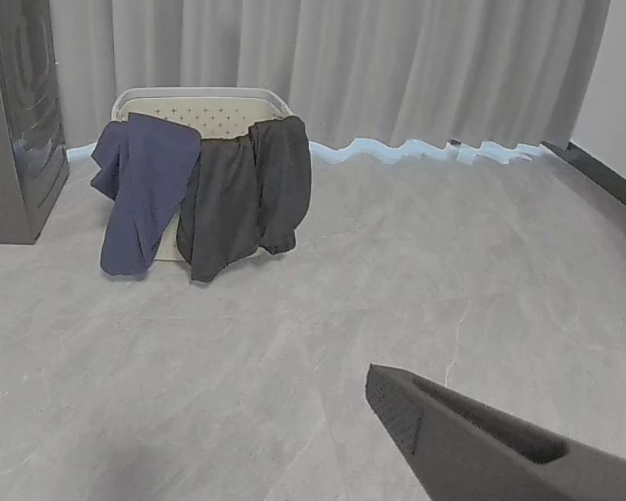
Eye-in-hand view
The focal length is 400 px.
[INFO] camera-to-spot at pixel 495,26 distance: 1.4 m
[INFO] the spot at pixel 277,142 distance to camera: 0.8 m
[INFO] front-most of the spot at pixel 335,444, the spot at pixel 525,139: the spot at pixel 335,444
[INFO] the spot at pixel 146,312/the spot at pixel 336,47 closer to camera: the spot at pixel 146,312
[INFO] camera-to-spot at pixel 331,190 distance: 1.3 m
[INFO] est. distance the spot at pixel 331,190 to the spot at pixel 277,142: 0.6 m
